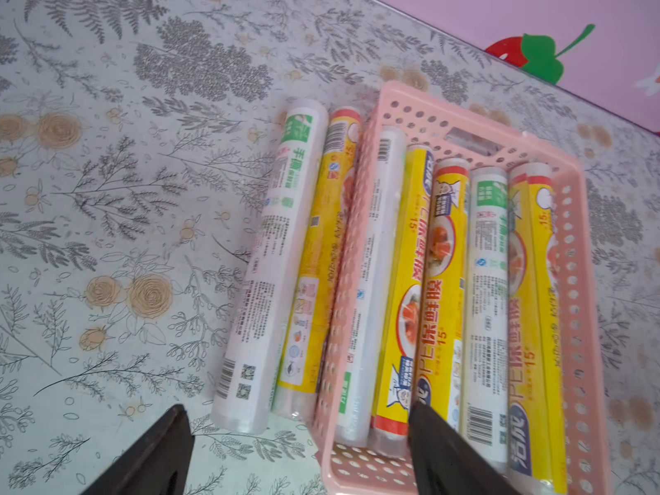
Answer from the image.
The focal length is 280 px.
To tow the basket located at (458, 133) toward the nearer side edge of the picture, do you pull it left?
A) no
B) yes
A)
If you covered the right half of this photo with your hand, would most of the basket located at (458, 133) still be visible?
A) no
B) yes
A)
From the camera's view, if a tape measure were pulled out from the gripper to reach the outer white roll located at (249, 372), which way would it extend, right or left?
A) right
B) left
B)
